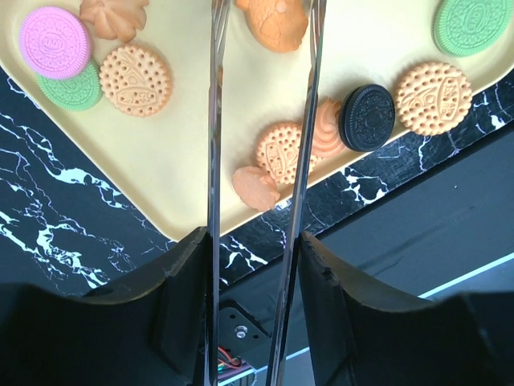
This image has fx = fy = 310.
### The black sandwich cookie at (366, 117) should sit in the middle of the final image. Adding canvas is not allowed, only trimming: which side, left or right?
left

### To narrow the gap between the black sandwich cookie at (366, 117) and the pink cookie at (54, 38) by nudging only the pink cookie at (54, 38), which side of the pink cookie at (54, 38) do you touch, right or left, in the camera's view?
left

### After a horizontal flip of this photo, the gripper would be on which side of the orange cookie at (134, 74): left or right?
left

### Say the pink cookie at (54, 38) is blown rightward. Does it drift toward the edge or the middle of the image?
the middle

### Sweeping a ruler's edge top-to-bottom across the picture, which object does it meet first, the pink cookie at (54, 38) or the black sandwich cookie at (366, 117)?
the pink cookie

